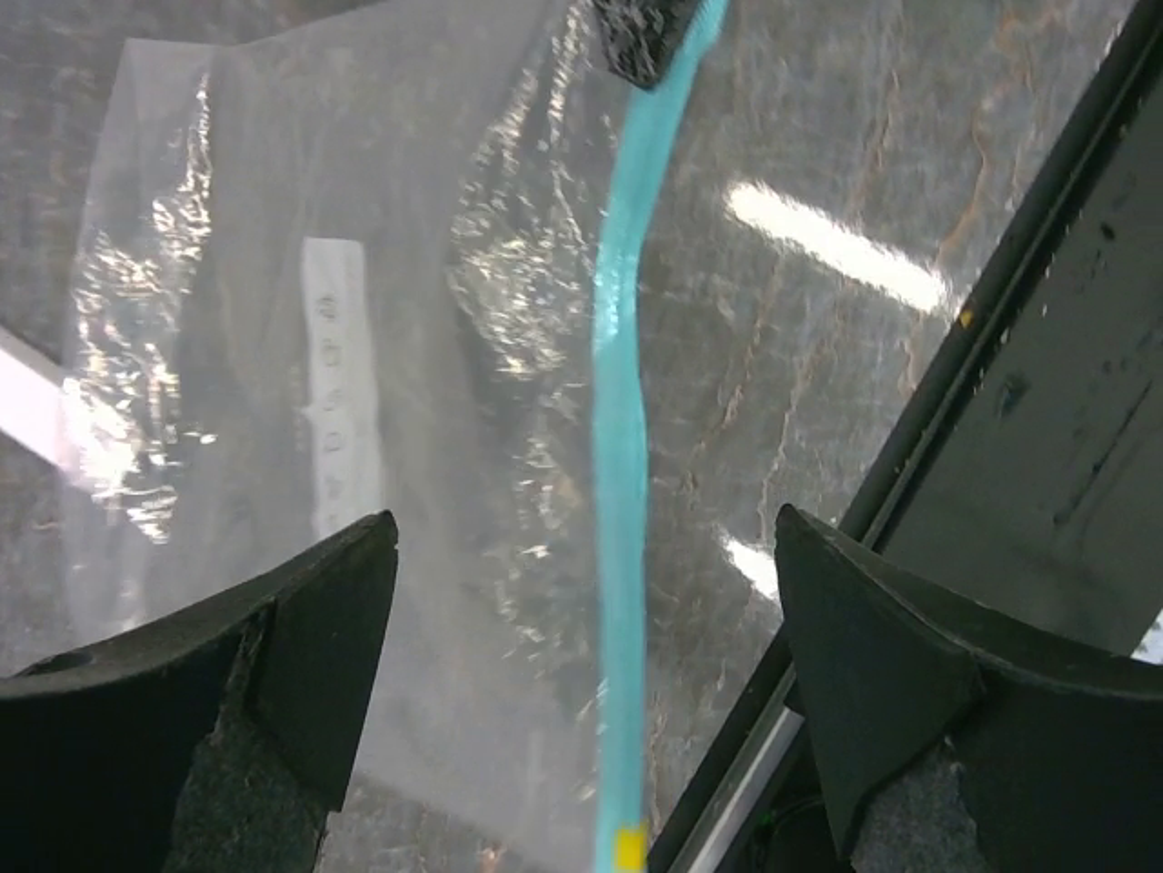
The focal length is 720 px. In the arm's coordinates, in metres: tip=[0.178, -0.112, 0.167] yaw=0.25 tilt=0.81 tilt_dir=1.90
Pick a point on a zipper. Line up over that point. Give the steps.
Zipper: pixel (620, 417)
Where the gripper would land: (620, 457)
Offset right in the picture ≈ 0.000 m
Offset up in the picture ≈ 0.017 m
Picture right, in the arm's axes = (cos(yaw), sin(yaw)) = (cos(0.25), sin(0.25)) = (0.969, 0.247)
Picture up, in the arm's axes = (-sin(yaw), cos(yaw)) = (-0.247, 0.969)
Move = offset right · picture right + offset up · picture up = 0.000 · (0.969, 0.247) + 0.017 · (-0.247, 0.969) = (-0.004, 0.016) m
New position = tip + move = (0.178, -0.112) + (-0.004, 0.016) = (0.174, -0.096) m
Distance to move = √((-0.004)² + 0.016²) = 0.016 m
Lined up before the move (within 0.02 m)? 0.016 < 0.02, so yes
